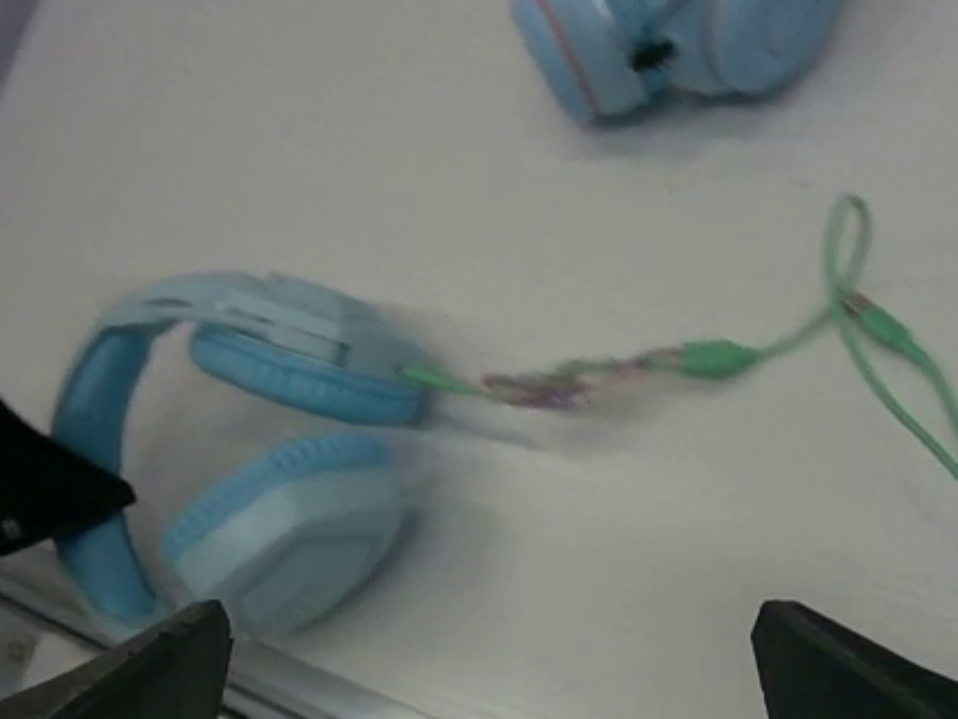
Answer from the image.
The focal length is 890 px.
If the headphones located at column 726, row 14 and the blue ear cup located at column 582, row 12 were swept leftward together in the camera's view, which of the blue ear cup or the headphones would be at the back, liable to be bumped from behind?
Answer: the headphones
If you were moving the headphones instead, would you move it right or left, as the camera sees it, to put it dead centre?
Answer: left
